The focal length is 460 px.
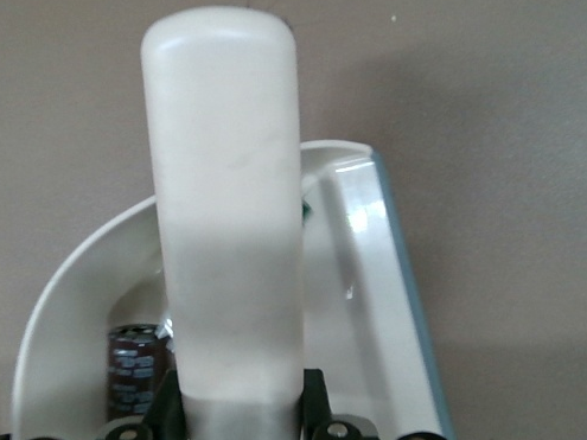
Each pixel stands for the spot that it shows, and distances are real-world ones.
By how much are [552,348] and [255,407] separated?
12.6 cm

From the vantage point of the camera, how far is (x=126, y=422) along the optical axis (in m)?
0.119

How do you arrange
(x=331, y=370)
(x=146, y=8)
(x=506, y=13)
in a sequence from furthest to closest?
1. (x=146, y=8)
2. (x=331, y=370)
3. (x=506, y=13)

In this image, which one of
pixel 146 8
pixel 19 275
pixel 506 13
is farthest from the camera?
pixel 19 275

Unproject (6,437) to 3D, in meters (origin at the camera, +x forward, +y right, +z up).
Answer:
(0.232, -0.151, -0.114)

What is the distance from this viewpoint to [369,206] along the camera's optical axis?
199 mm

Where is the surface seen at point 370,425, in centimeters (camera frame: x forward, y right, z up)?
(12.8, 2.2, -5.8)

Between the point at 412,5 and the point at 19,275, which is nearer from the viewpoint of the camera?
the point at 412,5

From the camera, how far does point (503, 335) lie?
18.9cm

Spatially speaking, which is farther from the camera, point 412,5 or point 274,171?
point 412,5

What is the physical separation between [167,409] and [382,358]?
106mm

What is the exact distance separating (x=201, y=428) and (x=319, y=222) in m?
0.104

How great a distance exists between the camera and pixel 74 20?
0.852 feet

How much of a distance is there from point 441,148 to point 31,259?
0.793ft

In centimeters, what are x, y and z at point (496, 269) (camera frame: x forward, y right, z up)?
(18.9, 8.2, -2.0)

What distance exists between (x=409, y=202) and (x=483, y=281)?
1.74 inches

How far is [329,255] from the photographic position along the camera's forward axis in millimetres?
209

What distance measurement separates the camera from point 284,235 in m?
0.121

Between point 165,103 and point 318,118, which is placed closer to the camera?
point 165,103

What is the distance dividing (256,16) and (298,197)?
0.046 metres

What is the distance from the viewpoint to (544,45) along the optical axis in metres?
0.183

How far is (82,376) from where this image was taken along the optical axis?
190 mm

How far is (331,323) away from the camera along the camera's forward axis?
0.690ft
